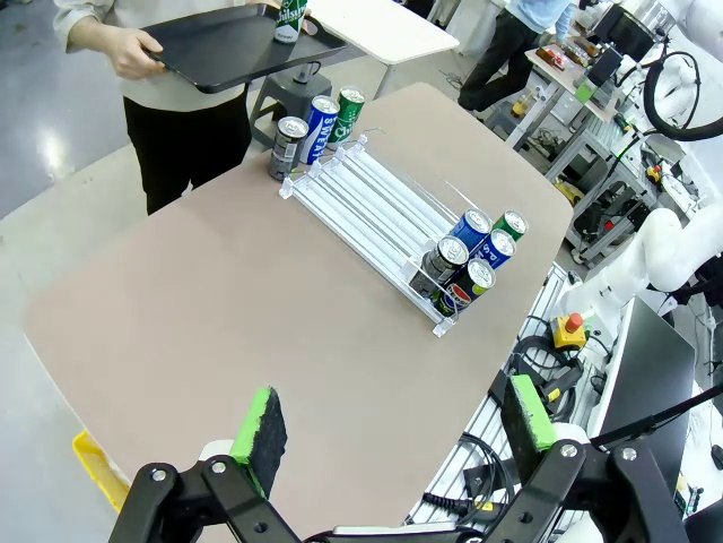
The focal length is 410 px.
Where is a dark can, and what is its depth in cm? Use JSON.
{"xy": [447, 257], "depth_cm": 60.3}
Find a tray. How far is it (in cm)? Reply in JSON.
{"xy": [219, 50], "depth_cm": 65.6}
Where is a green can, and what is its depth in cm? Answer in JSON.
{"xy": [353, 98], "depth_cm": 72.8}
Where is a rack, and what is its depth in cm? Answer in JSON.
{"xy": [390, 220], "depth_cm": 76.4}
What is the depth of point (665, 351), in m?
1.017
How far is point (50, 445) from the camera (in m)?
1.007
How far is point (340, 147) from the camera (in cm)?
79.4
